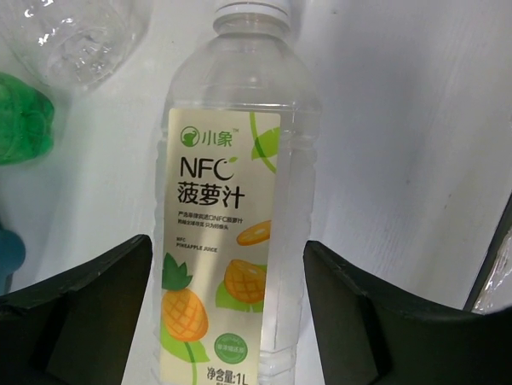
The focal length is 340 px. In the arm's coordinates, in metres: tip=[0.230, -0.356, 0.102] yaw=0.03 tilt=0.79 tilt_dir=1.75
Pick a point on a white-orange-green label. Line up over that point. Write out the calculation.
White-orange-green label: at (231, 213)
Going straight down, the gripper lands at: (228, 242)
Gap right in the image ≈ 0.001 m
Gap up in the image ≈ 0.013 m
Image right, in the arm's axes = (cos(yaw), sin(yaw)) = (cos(0.03), sin(0.03)) = (1.000, 0.030)
Image up, in the arm's axes = (-sin(yaw), cos(yaw)) = (-0.030, 1.000)
Move = gap right × image right + gap up × image up = 0.001 × (1.000, 0.030) + 0.013 × (-0.030, 1.000) = (0.001, 0.013) m
New position = tip + move = (0.230, -0.356) + (0.001, 0.013) = (0.231, -0.343) m
Distance to move = √(0.001² + 0.013²) = 0.013 m
Already lined up (within 0.02 m)? 0.013 < 0.02, so yes
